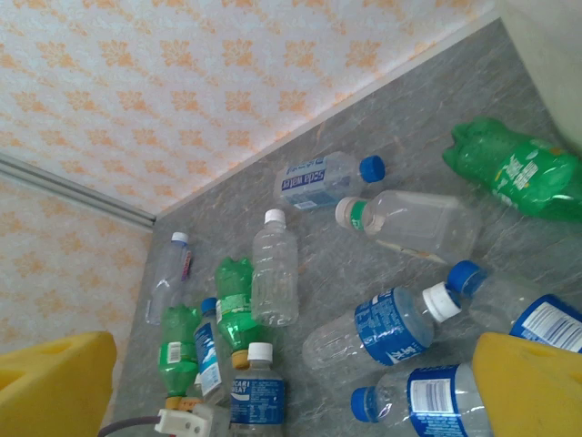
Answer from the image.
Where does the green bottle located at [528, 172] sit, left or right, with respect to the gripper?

right

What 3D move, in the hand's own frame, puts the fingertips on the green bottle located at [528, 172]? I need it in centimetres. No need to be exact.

right 19 cm, then down 2 cm, then forward 21 cm

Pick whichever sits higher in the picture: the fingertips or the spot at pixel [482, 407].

the fingertips

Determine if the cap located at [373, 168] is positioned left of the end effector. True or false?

false

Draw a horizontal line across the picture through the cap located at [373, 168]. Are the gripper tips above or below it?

below

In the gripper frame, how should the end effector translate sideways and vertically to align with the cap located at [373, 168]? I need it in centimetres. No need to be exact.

right 9 cm, then down 6 cm

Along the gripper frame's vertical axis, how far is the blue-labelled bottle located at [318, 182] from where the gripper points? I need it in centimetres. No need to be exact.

down 9 cm

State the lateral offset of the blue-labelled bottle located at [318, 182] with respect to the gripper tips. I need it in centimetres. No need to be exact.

right 3 cm

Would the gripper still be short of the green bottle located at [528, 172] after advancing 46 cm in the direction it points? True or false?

false

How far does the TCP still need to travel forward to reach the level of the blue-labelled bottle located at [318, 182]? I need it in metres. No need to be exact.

0.37 m

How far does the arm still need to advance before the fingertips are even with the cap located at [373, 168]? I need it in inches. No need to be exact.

13 in

